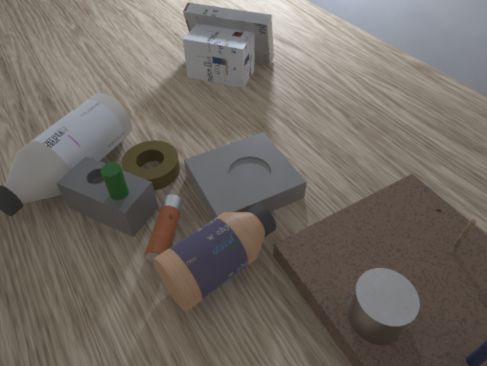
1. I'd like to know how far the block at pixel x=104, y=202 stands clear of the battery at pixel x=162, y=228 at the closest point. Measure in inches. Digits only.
0.3
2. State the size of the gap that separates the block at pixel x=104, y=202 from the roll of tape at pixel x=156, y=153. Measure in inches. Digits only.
0.4
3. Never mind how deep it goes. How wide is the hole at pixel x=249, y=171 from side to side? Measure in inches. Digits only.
1.8
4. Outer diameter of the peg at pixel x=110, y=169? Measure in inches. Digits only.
0.7
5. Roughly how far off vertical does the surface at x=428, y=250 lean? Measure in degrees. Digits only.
90
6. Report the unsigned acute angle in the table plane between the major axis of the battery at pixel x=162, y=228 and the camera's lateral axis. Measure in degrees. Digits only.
82
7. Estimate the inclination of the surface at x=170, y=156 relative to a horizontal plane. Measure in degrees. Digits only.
0
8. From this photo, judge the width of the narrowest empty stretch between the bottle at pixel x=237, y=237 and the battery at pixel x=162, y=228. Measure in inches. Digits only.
0.4
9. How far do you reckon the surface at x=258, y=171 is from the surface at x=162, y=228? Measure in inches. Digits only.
4.7
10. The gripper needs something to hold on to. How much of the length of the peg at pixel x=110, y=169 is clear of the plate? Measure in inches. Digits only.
1.3
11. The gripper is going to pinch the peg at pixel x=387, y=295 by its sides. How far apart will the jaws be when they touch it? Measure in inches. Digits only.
1.8
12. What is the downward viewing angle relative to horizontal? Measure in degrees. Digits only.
48
